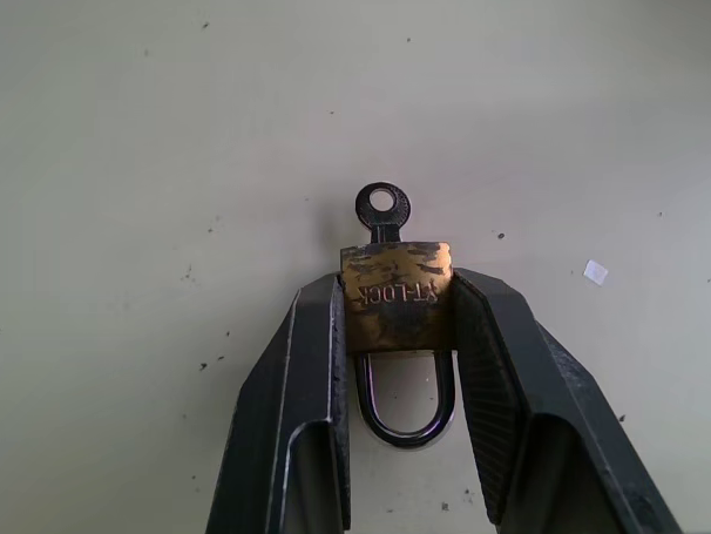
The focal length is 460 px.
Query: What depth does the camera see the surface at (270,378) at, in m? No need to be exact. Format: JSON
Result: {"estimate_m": 0.07}
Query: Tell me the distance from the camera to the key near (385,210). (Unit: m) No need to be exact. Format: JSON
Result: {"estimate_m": 0.10}
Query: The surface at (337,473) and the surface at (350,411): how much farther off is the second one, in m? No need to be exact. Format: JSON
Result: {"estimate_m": 0.03}
